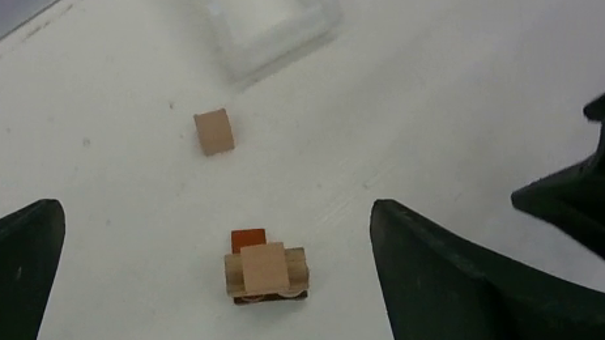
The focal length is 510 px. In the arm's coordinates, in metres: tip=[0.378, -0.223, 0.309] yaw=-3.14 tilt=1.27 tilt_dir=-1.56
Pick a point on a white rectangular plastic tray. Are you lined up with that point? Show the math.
White rectangular plastic tray: at (286, 47)
Going straight down, the gripper lands at: (238, 330)
Error right in the picture ≈ 0.048 m
Error up in the picture ≈ 0.258 m
Picture right, in the arm's axes = (cos(yaw), sin(yaw)) = (cos(-3.14), sin(-3.14)) = (-1.000, -0.002)
Picture up, in the arm's axes = (-sin(yaw), cos(yaw)) = (0.002, -1.000)
Move = error right × picture right + error up × picture up = 0.048 × (-1.000, -0.002) + 0.258 × (0.002, -1.000) = (-0.047, -0.258) m
Target = tip + move = (0.378, -0.223) + (-0.047, -0.258) = (0.331, -0.481) m
Distance to move = √((-0.047)² + (-0.258)²) = 0.262 m
Lined up (within 0.02 m)? 0.262 ≥ 0.02, so no
